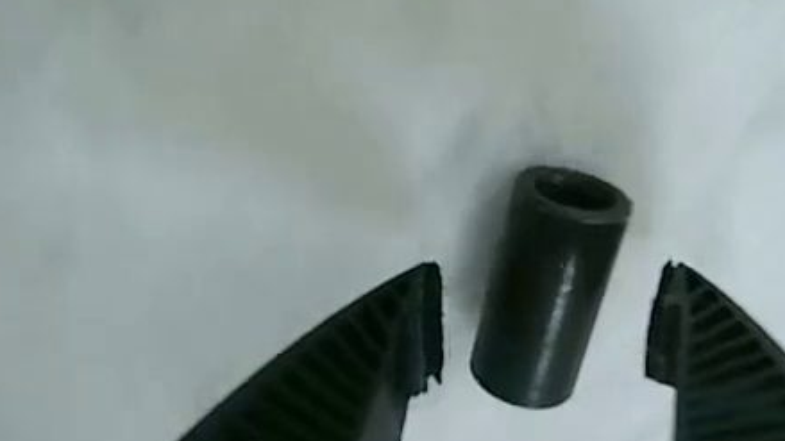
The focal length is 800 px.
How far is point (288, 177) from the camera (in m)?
0.144
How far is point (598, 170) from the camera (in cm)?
14.2
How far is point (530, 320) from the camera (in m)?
0.133
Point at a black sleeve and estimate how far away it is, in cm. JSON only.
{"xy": [549, 286], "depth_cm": 12.9}
